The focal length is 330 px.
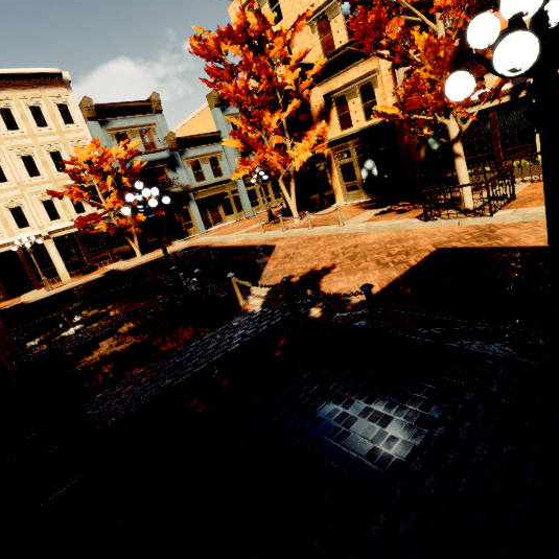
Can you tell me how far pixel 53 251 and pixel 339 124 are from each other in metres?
20.8

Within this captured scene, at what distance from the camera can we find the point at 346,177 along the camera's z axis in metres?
20.0

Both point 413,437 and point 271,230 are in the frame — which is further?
point 271,230

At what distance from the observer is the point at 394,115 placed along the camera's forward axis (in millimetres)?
9419

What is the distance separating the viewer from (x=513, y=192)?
982 centimetres

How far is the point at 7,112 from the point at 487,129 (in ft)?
91.8

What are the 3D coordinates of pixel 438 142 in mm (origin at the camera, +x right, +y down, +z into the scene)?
(7715, -6640, 15351)

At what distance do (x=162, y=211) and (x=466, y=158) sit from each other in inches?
877

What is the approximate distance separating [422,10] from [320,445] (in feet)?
37.9

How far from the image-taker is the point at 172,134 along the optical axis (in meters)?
26.8

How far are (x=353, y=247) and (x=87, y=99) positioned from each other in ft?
75.3

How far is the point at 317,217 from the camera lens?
18.6m

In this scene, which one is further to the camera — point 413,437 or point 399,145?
point 399,145

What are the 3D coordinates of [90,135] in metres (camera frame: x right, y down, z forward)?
(-13.66, -10.57, 24.70)

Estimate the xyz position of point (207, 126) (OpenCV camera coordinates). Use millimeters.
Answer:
(-6761, -14613, 31576)

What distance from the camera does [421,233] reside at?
394 inches

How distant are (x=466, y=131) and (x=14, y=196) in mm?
26771

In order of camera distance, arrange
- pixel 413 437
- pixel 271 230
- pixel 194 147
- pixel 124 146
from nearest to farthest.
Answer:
pixel 413 437 < pixel 271 230 < pixel 124 146 < pixel 194 147

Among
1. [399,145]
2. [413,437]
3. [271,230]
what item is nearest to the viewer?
[413,437]

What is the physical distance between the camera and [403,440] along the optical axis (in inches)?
127

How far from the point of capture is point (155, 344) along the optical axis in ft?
25.0

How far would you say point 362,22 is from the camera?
8.25 metres

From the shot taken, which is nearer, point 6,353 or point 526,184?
point 6,353
